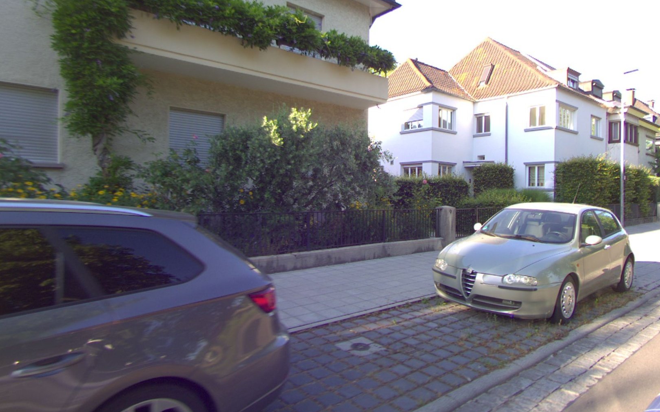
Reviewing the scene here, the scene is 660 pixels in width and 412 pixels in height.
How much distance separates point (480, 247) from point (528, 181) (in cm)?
1879

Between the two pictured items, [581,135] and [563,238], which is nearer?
[563,238]

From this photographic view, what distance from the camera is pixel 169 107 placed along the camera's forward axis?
906 centimetres

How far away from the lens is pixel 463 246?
546 cm

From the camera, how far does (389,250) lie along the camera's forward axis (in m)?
9.02

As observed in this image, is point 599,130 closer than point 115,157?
No

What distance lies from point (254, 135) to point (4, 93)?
4.37 metres

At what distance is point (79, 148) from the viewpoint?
7837 mm

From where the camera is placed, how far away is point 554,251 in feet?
16.0

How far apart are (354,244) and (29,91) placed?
661cm

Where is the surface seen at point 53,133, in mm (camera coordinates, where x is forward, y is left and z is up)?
(7675, 5104, 1288)

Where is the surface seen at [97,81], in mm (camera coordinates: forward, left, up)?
(6871, 3866, 2000)

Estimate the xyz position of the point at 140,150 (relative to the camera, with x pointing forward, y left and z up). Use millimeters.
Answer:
(8632, 3958, 1109)

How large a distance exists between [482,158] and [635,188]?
7661 mm

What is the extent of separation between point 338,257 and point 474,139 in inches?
739

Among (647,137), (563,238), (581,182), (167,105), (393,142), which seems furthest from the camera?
(647,137)

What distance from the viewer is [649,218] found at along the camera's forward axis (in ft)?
69.8

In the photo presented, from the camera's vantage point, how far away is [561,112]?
68.7 feet

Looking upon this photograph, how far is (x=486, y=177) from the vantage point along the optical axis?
2119 centimetres

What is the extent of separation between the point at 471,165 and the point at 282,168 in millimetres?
18711

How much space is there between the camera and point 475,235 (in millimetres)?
5901

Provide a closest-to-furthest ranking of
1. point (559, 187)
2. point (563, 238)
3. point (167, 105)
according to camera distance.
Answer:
point (563, 238) < point (167, 105) < point (559, 187)
